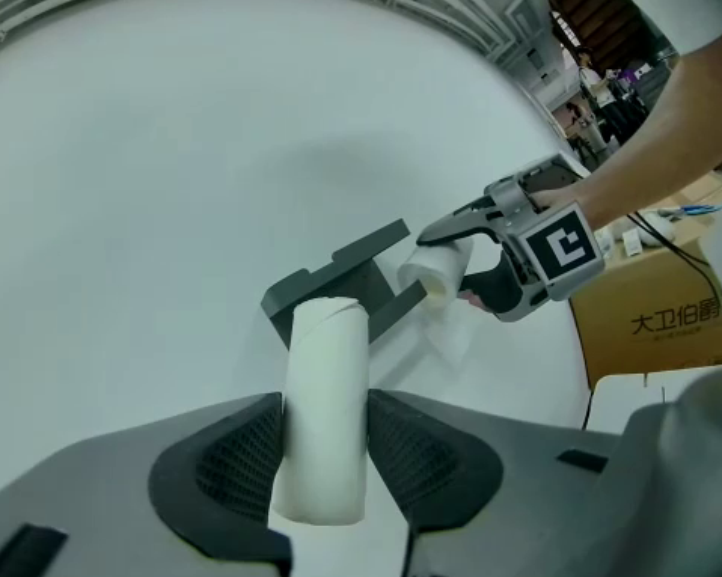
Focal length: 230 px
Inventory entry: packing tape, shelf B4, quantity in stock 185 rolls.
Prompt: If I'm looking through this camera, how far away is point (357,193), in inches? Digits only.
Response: 14.0

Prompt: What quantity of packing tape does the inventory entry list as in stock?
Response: The entry lists 185 rolls in stock.

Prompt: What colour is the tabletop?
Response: White

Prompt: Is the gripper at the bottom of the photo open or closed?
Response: It is partly closed, with its jaws gripping something.

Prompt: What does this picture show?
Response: A gripper holds a white roll above a white table with a dark grey holder on it, while a person's hand works a second gripper holding another white roll.

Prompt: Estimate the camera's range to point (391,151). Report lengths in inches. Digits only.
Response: 17.1

